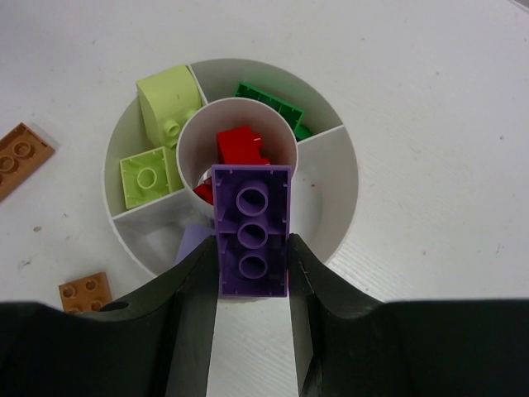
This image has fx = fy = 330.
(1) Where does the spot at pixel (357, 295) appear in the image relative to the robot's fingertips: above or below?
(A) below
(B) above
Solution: (A)
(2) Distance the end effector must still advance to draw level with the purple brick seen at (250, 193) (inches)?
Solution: 0.4 inches
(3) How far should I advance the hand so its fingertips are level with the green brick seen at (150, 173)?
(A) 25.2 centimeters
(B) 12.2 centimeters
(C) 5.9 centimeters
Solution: (C)
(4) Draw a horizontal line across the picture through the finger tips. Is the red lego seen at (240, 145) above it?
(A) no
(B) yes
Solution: (B)
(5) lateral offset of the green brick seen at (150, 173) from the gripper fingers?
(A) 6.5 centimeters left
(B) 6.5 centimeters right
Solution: (A)
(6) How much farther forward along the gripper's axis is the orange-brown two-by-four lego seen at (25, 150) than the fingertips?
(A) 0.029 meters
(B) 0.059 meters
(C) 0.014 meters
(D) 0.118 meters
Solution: (D)
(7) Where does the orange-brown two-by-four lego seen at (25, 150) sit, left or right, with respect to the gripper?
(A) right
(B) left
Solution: (B)
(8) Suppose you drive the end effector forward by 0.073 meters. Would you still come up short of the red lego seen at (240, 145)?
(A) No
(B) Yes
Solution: (A)
